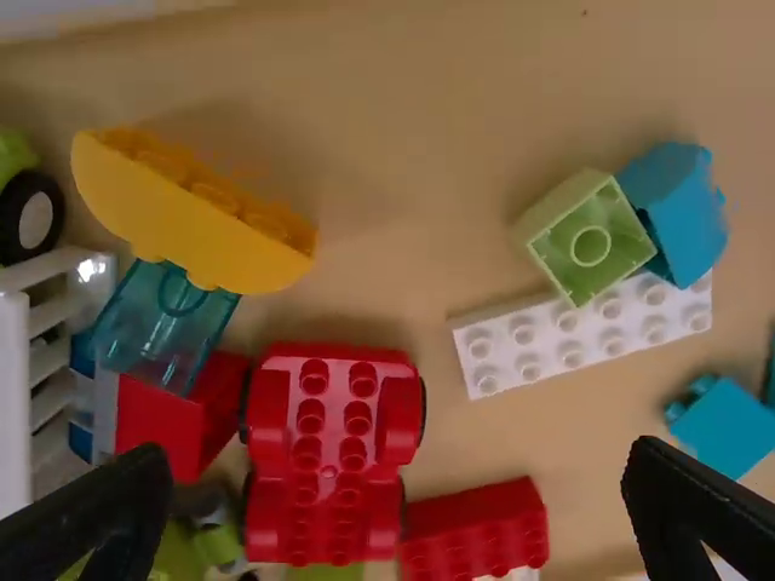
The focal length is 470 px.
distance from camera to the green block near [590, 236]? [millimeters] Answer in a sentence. The estimated depth of the green block near [590, 236] from the camera is 151 mm.
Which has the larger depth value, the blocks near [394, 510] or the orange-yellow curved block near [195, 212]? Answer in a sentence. When the blocks near [394, 510] and the orange-yellow curved block near [195, 212] are compared by camera distance, the farther is the blocks.
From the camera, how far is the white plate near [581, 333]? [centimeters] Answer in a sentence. The white plate near [581, 333] is at a depth of 17.5 cm.
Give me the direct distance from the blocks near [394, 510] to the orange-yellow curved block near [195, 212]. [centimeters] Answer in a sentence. The blocks near [394, 510] and the orange-yellow curved block near [195, 212] are 12.9 cm apart.
